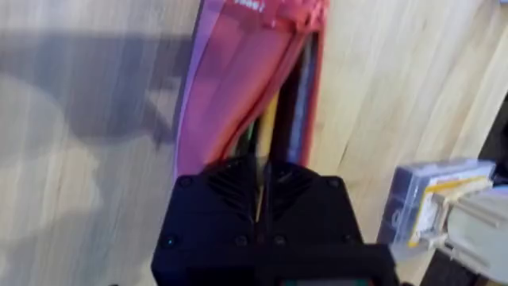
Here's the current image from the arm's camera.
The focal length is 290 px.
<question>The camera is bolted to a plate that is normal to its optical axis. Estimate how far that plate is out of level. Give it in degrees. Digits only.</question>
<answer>33</answer>
